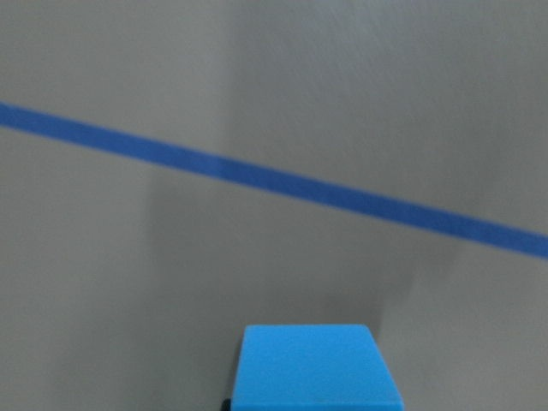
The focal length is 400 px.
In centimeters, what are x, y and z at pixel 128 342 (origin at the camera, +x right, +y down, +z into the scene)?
(-7.2, 6.8, 19.3)

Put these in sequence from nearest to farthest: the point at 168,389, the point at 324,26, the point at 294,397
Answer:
the point at 294,397 < the point at 324,26 < the point at 168,389

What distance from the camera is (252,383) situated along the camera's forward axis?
120 mm

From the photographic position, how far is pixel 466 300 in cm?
18.5

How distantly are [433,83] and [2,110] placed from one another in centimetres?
19.7

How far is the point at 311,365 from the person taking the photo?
128mm

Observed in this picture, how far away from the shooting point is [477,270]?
0.601 ft

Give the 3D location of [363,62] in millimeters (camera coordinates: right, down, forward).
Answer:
(40, -63, 175)

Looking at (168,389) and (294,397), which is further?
(168,389)

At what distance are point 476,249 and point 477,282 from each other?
0.63 inches

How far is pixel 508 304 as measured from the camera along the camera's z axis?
0.606 feet

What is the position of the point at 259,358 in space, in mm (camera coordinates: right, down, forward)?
(-5, 52, 133)

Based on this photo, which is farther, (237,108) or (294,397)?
(237,108)

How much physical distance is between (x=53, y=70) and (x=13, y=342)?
135 mm

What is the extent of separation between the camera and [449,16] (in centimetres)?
17.1

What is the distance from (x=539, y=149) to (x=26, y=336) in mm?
258

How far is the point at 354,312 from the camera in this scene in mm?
188

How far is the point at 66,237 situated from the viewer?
18.8 centimetres

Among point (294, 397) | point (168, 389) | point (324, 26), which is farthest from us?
point (168, 389)

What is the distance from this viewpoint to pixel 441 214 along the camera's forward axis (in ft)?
0.592

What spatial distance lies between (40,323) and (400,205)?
0.182 metres

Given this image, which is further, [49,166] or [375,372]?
[49,166]

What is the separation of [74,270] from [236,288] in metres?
0.079
